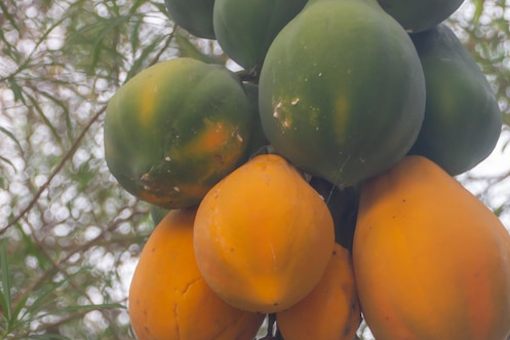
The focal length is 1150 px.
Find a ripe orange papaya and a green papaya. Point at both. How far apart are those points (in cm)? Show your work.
Ripe orange papaya: pixel (433, 271), depth ≈ 91.5 cm
Green papaya: pixel (455, 104), depth ≈ 102.8 cm
Offset in the image plane ≈ 14.8 cm
Depth offset = 102.8 - 91.5 = 11.3 cm
Straight-line distance = √(offset in the image plane² + depth offset²) = √(14.8² + 11.3²) = 18.6 cm
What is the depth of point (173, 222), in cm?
100.6
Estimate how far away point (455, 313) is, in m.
0.91
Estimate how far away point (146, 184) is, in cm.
96.2
